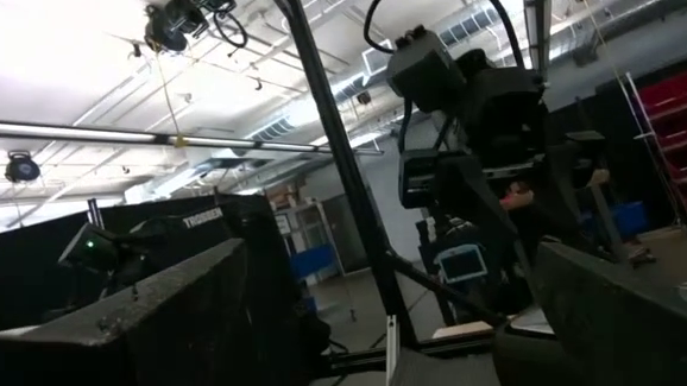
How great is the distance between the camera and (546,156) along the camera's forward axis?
0.322m

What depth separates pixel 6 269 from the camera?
1744mm

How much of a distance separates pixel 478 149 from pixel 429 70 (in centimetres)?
8.5

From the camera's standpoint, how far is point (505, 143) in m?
0.326

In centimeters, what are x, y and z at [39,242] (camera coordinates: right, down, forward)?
(-149.6, 24.6, 188.4)

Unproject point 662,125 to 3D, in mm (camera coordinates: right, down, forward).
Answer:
(2579, -548, 3027)

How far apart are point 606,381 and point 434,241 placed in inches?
101.98

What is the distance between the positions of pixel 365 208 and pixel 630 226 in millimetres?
3045

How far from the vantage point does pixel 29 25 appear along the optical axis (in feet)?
7.407

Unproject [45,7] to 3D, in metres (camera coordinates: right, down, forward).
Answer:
(-1.723, -1.074, 2.198)

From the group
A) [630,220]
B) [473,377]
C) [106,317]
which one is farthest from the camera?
[630,220]

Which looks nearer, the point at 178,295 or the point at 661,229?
the point at 178,295

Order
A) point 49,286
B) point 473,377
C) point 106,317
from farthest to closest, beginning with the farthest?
point 49,286, point 473,377, point 106,317

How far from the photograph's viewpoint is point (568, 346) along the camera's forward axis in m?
0.089

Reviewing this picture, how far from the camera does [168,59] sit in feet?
9.544

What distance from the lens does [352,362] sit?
0.820 metres

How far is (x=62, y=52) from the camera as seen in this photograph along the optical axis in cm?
251.5

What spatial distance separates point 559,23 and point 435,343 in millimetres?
3908

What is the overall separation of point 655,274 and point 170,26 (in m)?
3.569

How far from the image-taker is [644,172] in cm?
309.9

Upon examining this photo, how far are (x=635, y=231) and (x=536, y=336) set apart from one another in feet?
11.135

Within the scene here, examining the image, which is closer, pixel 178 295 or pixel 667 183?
pixel 178 295

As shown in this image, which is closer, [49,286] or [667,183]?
[49,286]
